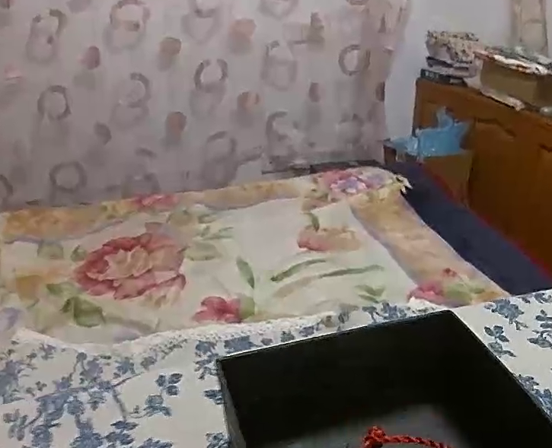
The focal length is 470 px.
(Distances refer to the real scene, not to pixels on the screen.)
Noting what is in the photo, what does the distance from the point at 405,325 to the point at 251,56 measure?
6.114ft

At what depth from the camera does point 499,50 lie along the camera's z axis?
1.68 meters

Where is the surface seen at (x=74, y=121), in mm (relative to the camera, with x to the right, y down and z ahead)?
(-828, -462, 1786)

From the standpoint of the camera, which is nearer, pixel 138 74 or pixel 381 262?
pixel 381 262

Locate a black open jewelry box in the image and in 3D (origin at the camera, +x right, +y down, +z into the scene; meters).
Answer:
(349,365), at (0.037, 0.071, 0.226)

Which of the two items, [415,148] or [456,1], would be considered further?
[456,1]

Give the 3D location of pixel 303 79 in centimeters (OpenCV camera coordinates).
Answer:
(10.1, -64.4, 200.4)

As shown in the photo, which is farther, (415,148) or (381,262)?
(415,148)

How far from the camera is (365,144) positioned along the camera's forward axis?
2.18 metres

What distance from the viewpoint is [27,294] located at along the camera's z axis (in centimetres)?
89.5

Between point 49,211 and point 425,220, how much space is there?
101.8 cm

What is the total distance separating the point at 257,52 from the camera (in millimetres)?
1915

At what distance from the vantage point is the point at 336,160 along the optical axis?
2182 millimetres

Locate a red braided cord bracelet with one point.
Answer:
(381,438)

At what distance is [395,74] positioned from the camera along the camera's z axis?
212.9 centimetres

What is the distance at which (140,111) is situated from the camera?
6.122 feet

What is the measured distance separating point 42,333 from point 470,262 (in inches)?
34.81

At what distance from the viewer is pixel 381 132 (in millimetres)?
2175

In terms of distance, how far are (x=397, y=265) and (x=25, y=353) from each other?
722 millimetres
